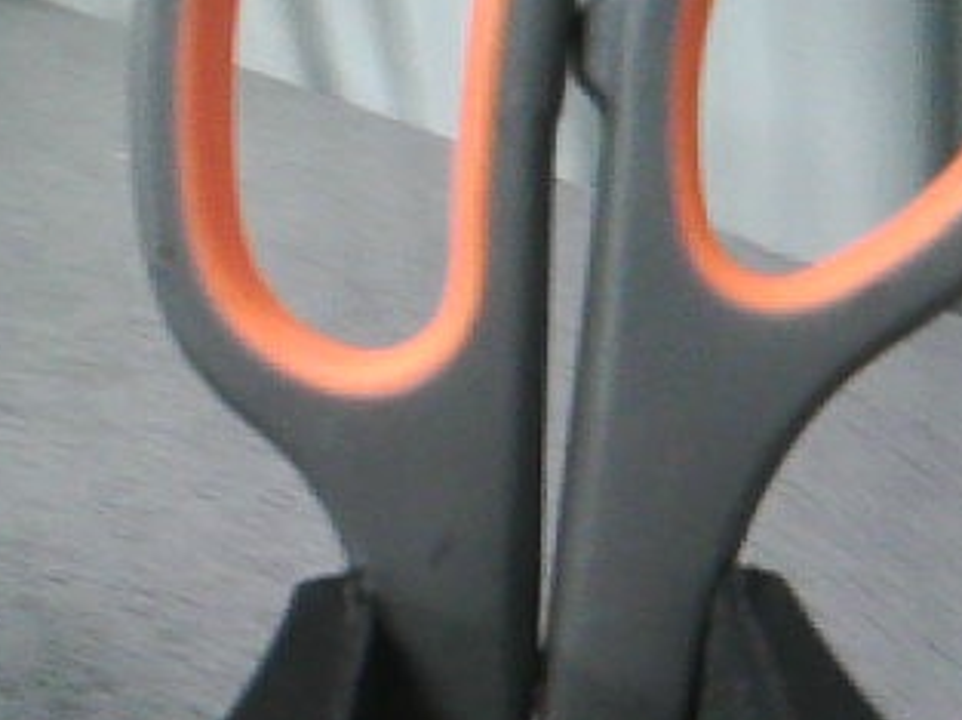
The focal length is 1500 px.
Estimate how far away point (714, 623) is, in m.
0.103
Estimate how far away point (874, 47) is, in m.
0.529
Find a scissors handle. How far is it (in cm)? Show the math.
Location: (413, 438)
Edge pixels: (135, 177), (545, 221)
Size in pixels = sqrt((545 - 135)**2 + (221 - 177)**2) = 412 px
Actual size ~ 2.8 cm
Depth = focal length * actual size / size in pixels = 1500 * 2.8 / 412 = 10.2 cm
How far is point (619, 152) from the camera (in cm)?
10.0
